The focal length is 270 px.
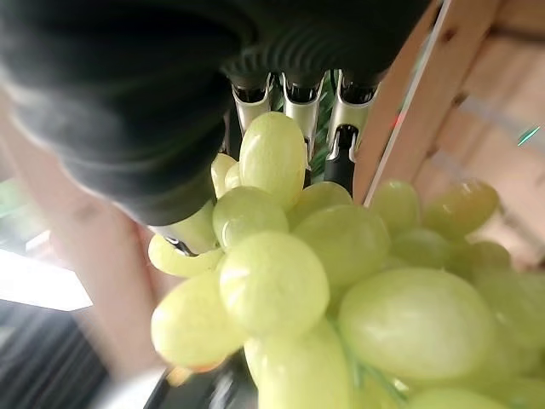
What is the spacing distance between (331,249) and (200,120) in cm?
4.8

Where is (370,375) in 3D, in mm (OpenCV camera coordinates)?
(29, 42, 71)

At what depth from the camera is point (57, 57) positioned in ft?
0.133

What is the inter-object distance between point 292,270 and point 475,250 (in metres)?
0.069

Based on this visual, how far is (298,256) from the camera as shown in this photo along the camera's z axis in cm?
6.7

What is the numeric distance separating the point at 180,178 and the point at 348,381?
0.218ft

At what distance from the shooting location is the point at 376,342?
6.5cm

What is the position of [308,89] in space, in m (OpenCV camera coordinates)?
(0.025, -0.065, 0.136)

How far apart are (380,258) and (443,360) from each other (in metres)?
0.027

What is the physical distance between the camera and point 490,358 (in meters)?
0.068

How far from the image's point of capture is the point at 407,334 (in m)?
0.061

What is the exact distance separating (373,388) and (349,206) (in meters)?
0.049

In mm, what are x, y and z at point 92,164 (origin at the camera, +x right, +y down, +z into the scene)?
(-35, -11, 57)

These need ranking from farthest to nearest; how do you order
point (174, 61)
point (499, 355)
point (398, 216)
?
point (398, 216) > point (499, 355) > point (174, 61)

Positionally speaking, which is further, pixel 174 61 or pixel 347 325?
pixel 347 325

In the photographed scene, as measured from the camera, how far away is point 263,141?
91 mm

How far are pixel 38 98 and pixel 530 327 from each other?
0.120 m

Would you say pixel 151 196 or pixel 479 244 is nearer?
pixel 151 196

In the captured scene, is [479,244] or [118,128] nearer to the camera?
[118,128]

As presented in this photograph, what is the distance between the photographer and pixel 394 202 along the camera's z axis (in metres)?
0.109

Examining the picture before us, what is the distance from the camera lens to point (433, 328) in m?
0.059

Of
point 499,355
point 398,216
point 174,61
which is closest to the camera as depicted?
point 174,61

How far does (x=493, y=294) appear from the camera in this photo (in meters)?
0.074
